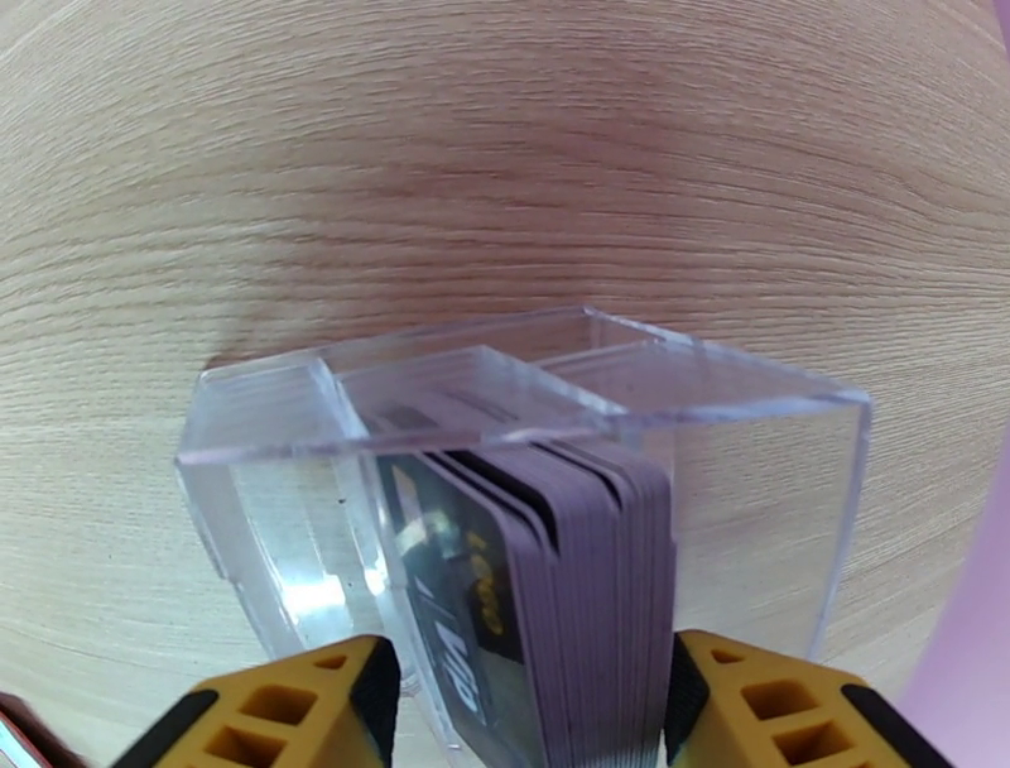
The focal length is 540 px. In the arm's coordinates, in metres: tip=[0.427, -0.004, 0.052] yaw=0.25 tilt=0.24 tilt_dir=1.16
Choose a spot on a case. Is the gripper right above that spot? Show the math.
Case: at (759, 441)
Going straight down, the gripper lands at: (536, 660)
Error right in the image ≈ 0.069 m
Error up in the image ≈ 0.022 m
Image right, in the arm's axes = (cos(yaw), sin(yaw)) = (cos(0.25), sin(0.25)) = (0.969, 0.247)
Image up, in the arm's axes = (-sin(yaw), cos(yaw)) = (-0.247, 0.969)
Move = error right * image right + error up * image up = 0.069 * (0.969, 0.247) + 0.022 * (-0.247, 0.969) = (0.061, 0.038) m
Goal = tip + move = (0.427, -0.004) + (0.061, 0.038) = (0.488, 0.034) m
Distance to move = sqrt(0.061^2 + 0.038^2) = 0.072 m
Lined up (within 0.02 m)? 0.072 >= 0.02, so no
